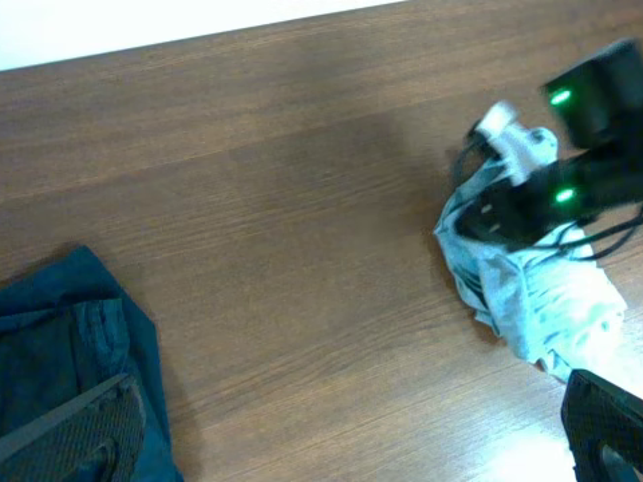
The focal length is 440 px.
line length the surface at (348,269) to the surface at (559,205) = 22.8cm
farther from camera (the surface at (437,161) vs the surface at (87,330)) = the surface at (437,161)
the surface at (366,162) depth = 51.9cm
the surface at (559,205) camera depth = 35.0cm
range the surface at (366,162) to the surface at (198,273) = 22.8cm
